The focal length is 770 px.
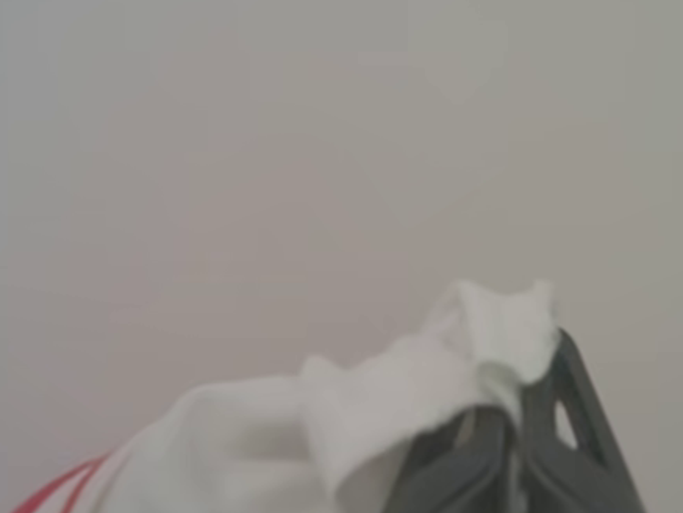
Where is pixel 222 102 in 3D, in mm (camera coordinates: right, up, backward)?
(-58, 78, -407)

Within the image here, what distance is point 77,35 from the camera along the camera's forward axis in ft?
1.405

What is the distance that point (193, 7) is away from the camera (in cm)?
40.5

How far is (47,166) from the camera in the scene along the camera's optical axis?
0.442 m

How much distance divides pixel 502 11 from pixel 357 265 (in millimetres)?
145

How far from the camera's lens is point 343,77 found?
386 millimetres

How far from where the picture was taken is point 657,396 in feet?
1.126

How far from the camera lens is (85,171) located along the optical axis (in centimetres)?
43.5

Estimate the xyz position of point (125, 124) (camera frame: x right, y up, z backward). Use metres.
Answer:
(-0.109, 0.069, -0.427)

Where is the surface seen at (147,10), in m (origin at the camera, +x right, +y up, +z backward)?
(-0.096, 0.125, -0.413)

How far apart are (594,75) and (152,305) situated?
254 millimetres

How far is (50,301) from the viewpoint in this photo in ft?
1.451

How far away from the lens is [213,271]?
0.420 m

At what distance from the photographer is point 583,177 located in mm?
346
